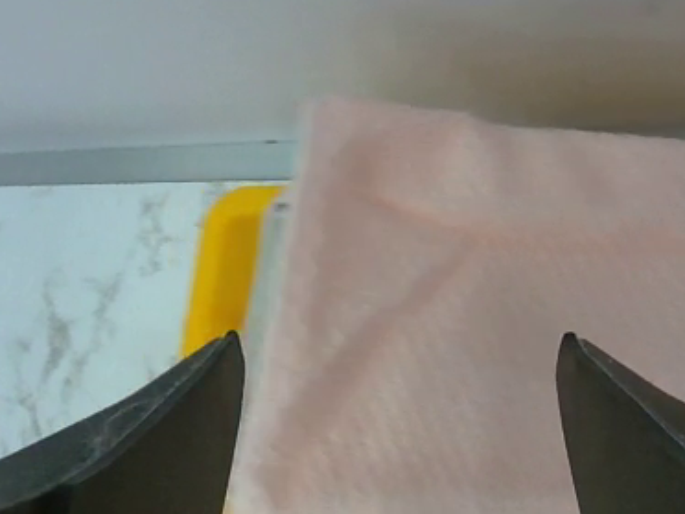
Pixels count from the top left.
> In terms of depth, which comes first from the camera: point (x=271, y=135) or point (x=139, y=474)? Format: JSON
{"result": "point (x=139, y=474)"}
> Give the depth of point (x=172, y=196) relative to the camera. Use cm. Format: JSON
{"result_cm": 37.3}
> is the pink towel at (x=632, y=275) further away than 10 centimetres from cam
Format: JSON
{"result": true}
